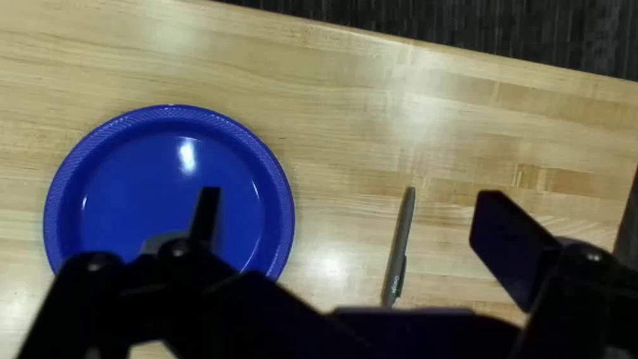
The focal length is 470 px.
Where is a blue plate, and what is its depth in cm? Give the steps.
Pixel: (165, 150)
Edge pixels: (50, 186), (291, 194)
Size in pixels = sqrt((291 - 50)**2 + (194 - 186)**2) = 241 px
Actual size ~ 21.0 cm
Depth = focal length * actual size / size in pixels = 470 * 21.0 / 241 = 41.0 cm
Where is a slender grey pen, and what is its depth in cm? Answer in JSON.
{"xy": [395, 275], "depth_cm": 48.9}
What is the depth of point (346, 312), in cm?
9.8
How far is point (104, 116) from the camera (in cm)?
41.7
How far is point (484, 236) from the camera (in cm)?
15.4
